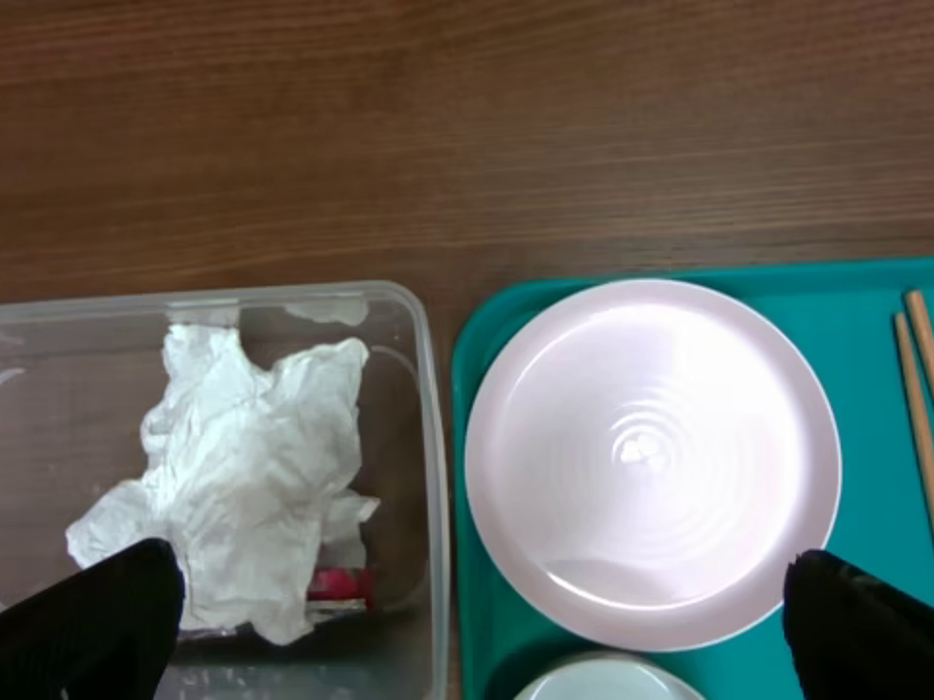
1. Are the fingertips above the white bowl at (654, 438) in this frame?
No.
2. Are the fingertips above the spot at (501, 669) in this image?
Yes.
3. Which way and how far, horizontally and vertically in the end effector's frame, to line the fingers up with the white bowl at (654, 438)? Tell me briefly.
It's 9.0 cm right and 11.8 cm down.
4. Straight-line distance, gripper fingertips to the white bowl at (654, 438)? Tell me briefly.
It's 25.9 cm.
